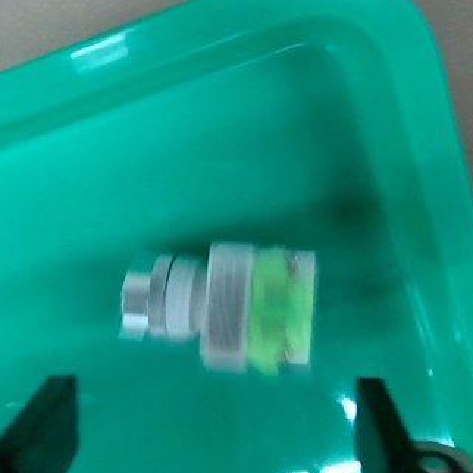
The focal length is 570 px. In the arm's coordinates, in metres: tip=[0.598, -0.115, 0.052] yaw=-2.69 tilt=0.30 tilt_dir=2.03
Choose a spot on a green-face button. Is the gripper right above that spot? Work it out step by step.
Green-face button: pixel (226, 306)
Going straight down, the gripper lands at: (220, 349)
Gap right in the picture ≈ 0.003 m
Gap up in the picture ≈ 0.012 m
Picture right, in the arm's axes = (cos(yaw), sin(yaw)) = (cos(-2.69), sin(-2.69)) = (-0.900, -0.436)
Picture up, in the arm's axes = (-sin(yaw), cos(yaw)) = (0.436, -0.900)
Move = gap right * picture right + gap up * picture up = 0.003 * (-0.900, -0.436) + 0.012 * (0.436, -0.900) = (0.003, -0.012) m
Target = tip + move = (0.598, -0.115) + (0.003, -0.012) = (0.601, -0.127) m
Distance to move = sqrt(0.003^2 + (-0.012)^2) = 0.012 m
Lined up (within 0.02 m)? 0.012 < 0.02, so yes
